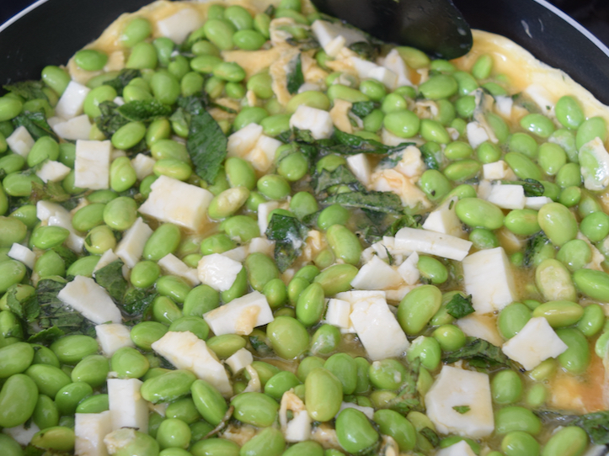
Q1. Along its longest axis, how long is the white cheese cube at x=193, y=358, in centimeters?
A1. 3 cm

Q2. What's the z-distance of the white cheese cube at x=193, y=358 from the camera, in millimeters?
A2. 384 mm

